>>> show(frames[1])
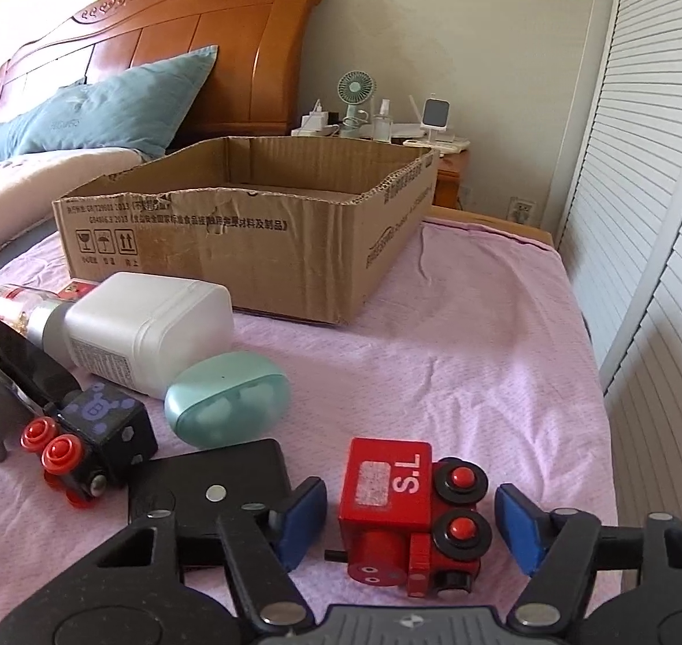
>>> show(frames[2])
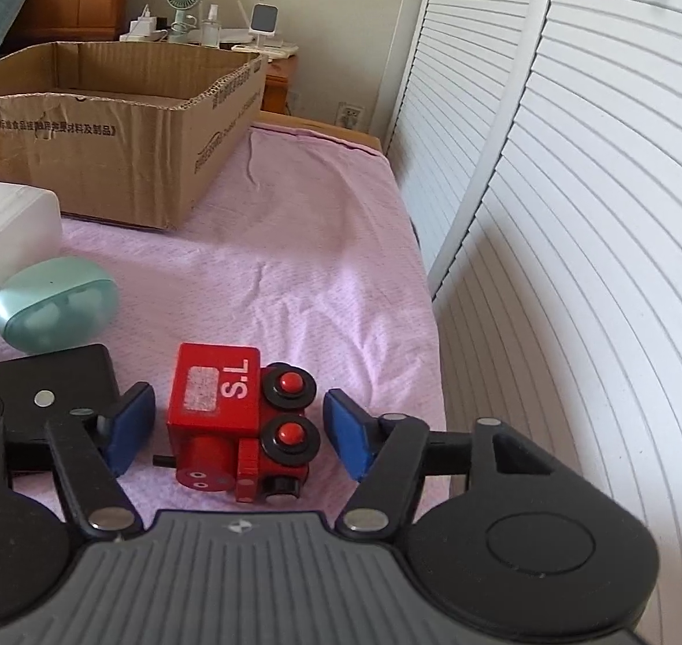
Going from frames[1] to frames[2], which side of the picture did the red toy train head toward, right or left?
Left.
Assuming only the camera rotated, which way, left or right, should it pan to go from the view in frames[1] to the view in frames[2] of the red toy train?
Right.
